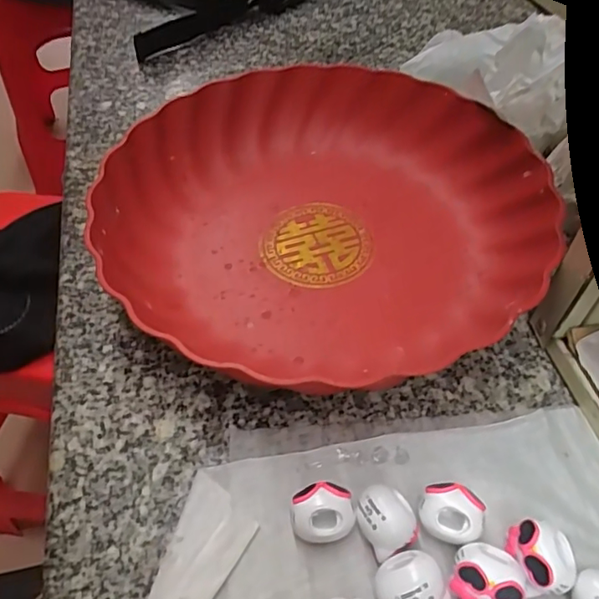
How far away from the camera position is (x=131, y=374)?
273 mm

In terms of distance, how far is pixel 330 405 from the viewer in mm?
260

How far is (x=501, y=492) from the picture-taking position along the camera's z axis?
22.6 cm

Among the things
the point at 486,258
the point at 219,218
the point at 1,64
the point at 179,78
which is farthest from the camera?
the point at 1,64

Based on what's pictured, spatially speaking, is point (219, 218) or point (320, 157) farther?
point (320, 157)

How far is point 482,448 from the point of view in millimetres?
236

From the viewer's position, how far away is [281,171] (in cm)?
37.9

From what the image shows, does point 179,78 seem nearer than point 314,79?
No

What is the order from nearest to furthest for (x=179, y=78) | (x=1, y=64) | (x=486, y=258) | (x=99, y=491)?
(x=99, y=491), (x=486, y=258), (x=179, y=78), (x=1, y=64)

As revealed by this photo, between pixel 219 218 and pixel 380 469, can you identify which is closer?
pixel 380 469

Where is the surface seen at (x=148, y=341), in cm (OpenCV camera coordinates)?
(-8.0, 2.2, 28.7)

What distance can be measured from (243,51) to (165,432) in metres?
0.370

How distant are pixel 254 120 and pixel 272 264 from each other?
0.401 ft

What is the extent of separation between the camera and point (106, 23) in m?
0.528

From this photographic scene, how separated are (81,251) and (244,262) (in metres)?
0.101

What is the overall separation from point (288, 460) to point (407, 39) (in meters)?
0.417

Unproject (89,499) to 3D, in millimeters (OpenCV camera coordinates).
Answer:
(-91, 86, 234)

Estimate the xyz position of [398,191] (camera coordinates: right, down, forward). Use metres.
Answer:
(0.066, -0.072, 0.361)

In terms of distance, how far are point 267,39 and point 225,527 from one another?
1.467 ft

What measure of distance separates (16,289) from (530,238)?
0.548 metres

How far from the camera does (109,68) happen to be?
47.1 centimetres

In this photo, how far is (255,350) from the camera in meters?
0.276

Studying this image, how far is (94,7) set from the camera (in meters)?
0.551
